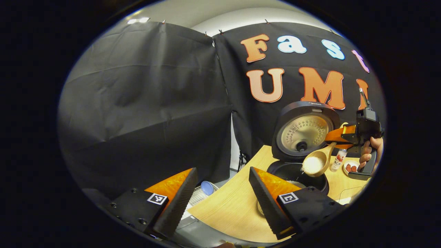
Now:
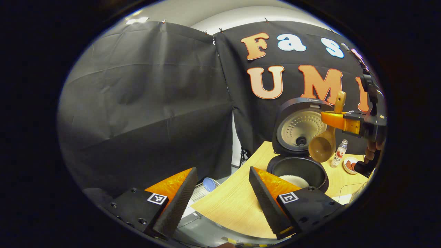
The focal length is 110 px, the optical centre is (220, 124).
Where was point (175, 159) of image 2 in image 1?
[172, 163]
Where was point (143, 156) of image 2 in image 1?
[140, 159]
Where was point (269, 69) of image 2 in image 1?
[269, 71]
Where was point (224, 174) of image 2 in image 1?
[223, 177]
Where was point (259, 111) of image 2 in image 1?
[258, 115]
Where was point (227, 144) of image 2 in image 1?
[226, 148]
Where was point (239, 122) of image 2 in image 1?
[238, 126]
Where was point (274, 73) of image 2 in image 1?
[274, 75]
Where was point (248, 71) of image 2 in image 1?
[248, 73]
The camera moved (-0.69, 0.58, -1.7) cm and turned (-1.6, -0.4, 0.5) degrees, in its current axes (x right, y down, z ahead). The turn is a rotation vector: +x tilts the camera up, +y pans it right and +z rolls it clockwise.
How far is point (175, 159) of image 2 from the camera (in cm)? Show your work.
In image 1: (172, 163)
Lens distortion: too large to triangulate
Depth ≈ 67.8 cm
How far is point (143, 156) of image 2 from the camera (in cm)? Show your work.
In image 1: (140, 159)
Lens distortion: too large to triangulate
Depth ≈ 48.4 cm
